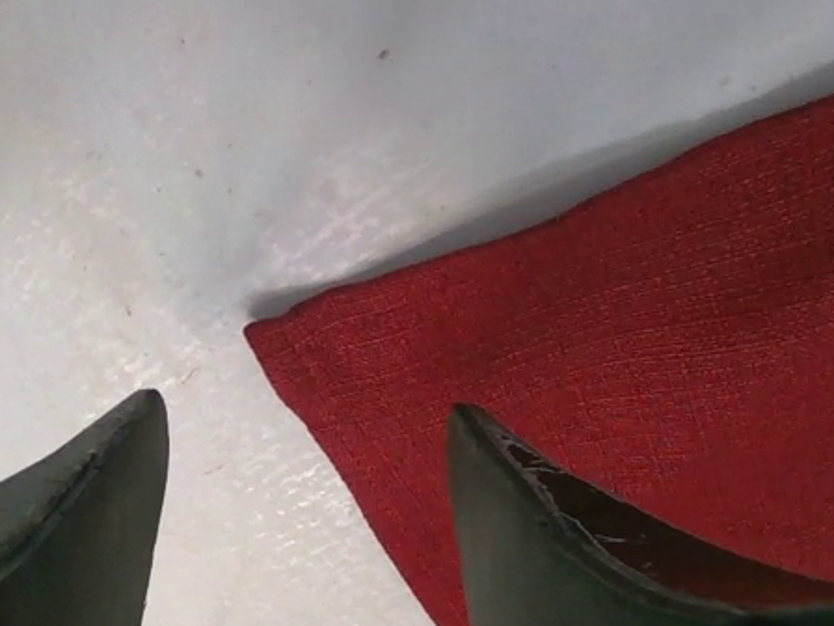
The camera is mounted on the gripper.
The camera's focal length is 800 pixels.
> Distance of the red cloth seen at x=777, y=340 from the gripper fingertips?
87 mm
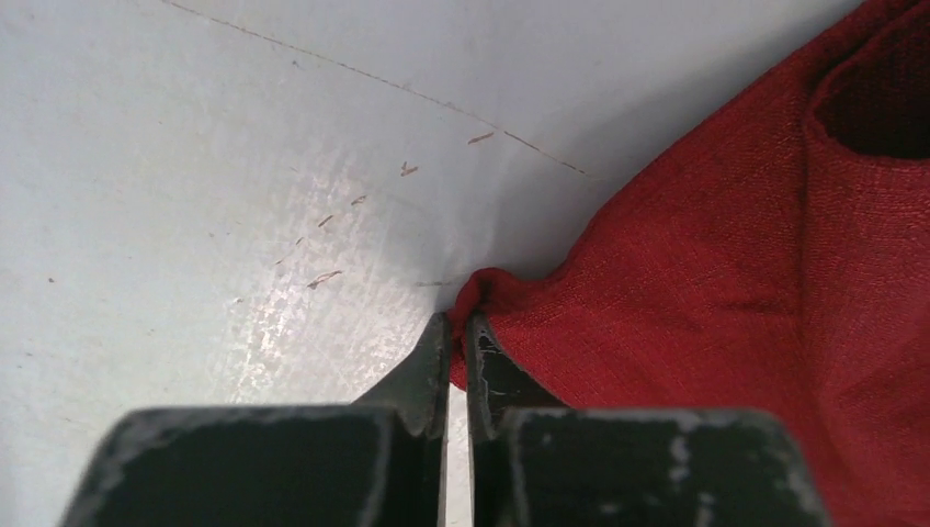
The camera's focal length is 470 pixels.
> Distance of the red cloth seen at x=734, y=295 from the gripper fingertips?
82 mm
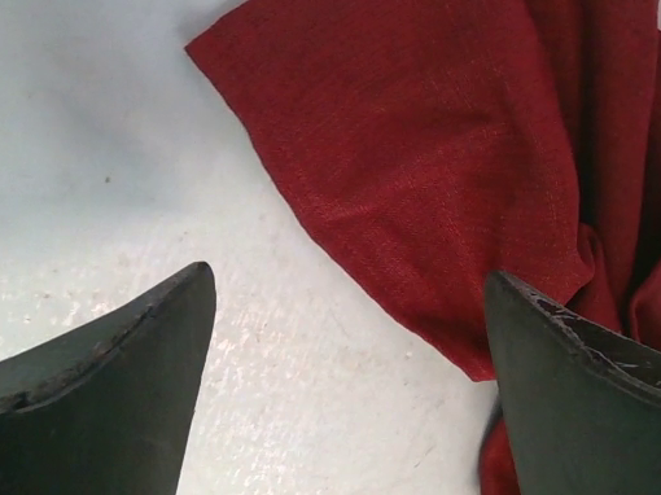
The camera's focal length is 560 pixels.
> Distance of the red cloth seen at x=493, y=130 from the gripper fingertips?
81 mm
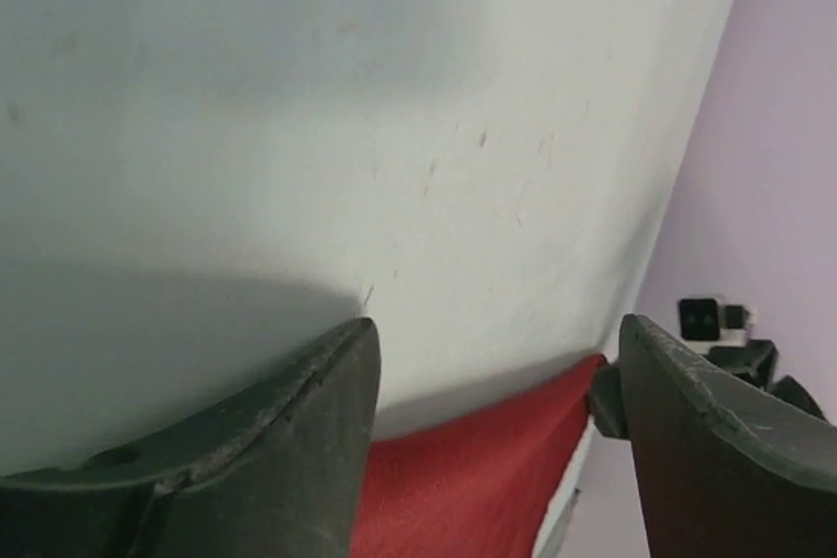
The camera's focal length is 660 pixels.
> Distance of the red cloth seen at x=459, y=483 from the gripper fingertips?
117 mm
